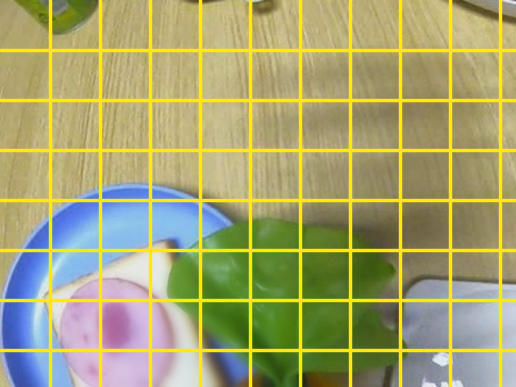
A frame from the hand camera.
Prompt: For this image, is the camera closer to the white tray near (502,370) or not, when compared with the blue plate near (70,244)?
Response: Yes.

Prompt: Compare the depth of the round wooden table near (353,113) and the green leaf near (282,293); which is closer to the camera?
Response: green leaf

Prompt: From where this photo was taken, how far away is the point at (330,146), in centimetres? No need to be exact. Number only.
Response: 27

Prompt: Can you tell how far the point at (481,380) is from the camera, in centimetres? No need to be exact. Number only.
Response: 19

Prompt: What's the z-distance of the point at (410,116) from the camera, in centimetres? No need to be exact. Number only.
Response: 26

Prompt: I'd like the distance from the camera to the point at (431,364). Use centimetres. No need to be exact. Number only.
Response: 21

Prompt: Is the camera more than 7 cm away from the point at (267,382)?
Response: Yes.

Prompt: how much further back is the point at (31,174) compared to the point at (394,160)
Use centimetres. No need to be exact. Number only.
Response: 7

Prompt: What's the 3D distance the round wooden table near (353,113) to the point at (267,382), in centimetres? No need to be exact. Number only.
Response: 21

